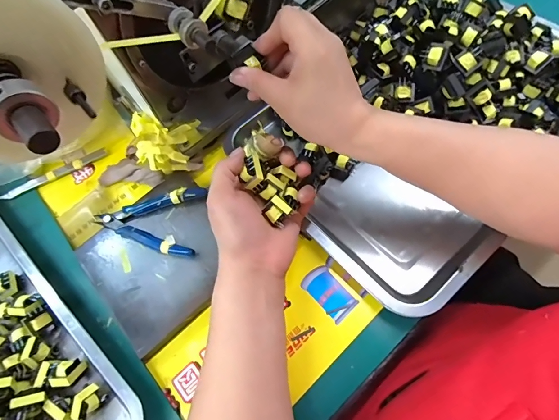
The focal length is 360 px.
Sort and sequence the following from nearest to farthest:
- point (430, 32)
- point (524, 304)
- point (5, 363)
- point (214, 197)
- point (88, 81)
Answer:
point (88, 81) → point (214, 197) → point (5, 363) → point (430, 32) → point (524, 304)

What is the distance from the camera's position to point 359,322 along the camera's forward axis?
325mm

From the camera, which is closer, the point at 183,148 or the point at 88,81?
the point at 88,81

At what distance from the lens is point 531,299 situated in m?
0.471

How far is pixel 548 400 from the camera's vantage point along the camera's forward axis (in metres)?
0.187

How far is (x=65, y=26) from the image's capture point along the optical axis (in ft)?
0.626

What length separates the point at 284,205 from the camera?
308mm

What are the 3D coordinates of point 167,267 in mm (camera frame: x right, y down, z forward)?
(-113, 58, 362)

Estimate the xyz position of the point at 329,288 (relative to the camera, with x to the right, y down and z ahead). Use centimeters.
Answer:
(4.8, 7.5, 34.5)

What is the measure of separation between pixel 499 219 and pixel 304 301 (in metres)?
0.183

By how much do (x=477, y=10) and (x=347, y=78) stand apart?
22.2 centimetres

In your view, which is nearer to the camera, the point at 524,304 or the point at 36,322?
the point at 36,322

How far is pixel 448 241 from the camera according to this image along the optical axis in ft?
1.169

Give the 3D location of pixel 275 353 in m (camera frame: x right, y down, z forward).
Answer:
(-0.003, 0.111, 0.278)

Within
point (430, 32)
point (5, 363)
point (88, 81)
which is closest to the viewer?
point (88, 81)

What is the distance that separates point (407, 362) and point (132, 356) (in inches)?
10.33

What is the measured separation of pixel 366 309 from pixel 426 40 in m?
0.279

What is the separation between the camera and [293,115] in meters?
0.289

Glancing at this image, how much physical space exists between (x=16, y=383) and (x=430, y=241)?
410 millimetres

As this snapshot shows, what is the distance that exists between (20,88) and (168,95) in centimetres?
17.1

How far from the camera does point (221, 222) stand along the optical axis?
0.941 ft

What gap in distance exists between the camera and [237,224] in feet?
0.936

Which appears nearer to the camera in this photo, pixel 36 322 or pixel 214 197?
pixel 214 197
